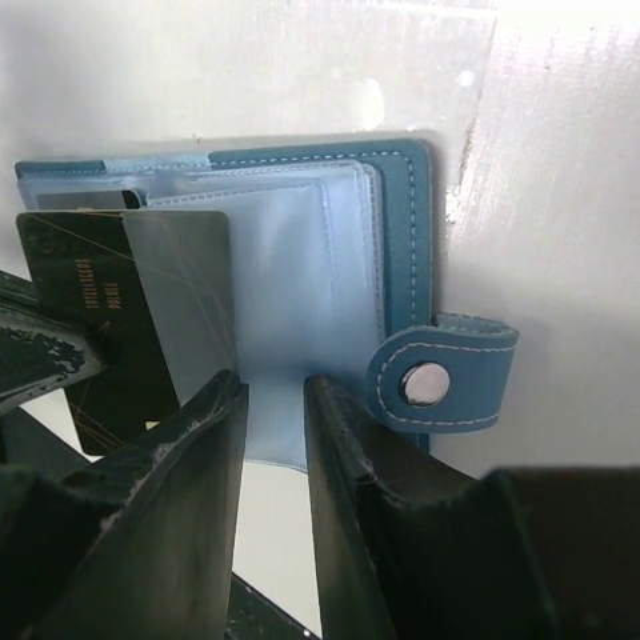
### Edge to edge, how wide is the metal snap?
10 mm

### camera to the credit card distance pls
145 mm

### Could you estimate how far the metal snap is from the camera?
120 mm

